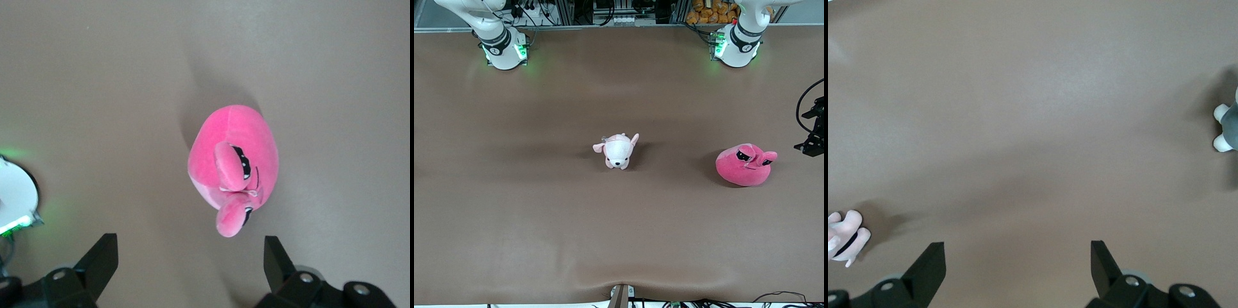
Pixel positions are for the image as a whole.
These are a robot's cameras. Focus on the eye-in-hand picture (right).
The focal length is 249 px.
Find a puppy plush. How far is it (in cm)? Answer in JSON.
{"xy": [846, 236], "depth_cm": 59.2}
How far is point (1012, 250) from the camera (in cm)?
66.2
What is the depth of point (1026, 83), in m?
0.586
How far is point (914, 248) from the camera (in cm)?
67.0
